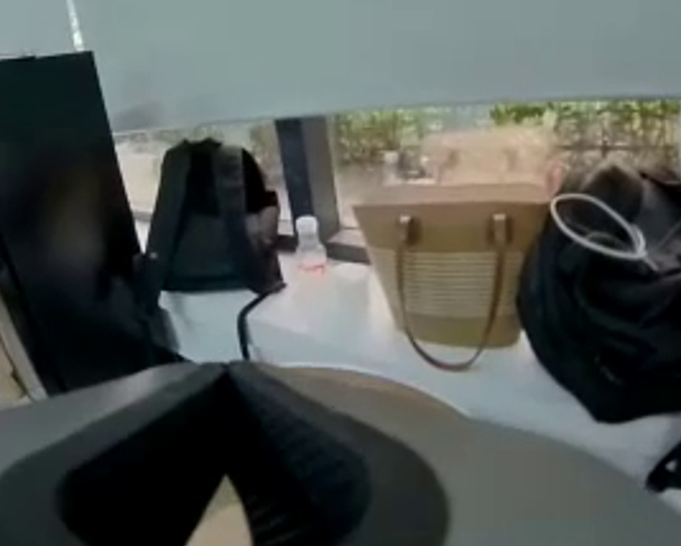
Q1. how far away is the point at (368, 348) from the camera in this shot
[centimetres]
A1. About 76.5 centimetres from the camera.

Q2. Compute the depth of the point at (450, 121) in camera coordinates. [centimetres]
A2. Maybe 97.0 centimetres.

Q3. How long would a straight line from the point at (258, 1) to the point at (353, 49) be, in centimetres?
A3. Best guess: 24.1 centimetres.

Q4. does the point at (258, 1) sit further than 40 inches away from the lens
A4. no

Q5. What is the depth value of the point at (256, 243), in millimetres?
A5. Depth: 865 millimetres.

